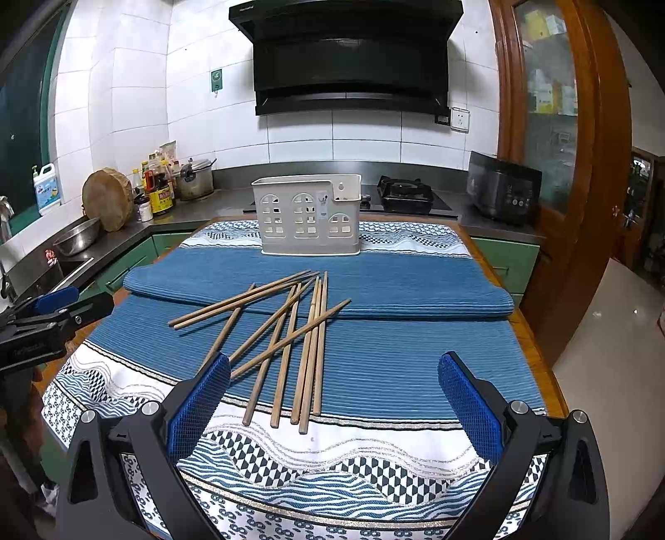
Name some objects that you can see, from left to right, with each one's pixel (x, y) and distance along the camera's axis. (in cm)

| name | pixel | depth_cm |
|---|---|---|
| silver cooking pot | [194, 180] | 105.4 |
| wooden chopstick | [216, 346] | 28.8 |
| wooden chopstick | [251, 364] | 25.9 |
| wooden chopstick | [252, 401] | 22.8 |
| wooden chopstick | [278, 396] | 23.2 |
| wooden chopstick | [294, 416] | 21.5 |
| wooden chopstick | [306, 406] | 22.4 |
| white plastic basket | [310, 214] | 43.7 |
| wooden chopstick | [316, 411] | 22.1 |
| blue patterned tablecloth | [387, 455] | 18.1 |
| black gas stove | [401, 197] | 91.5 |

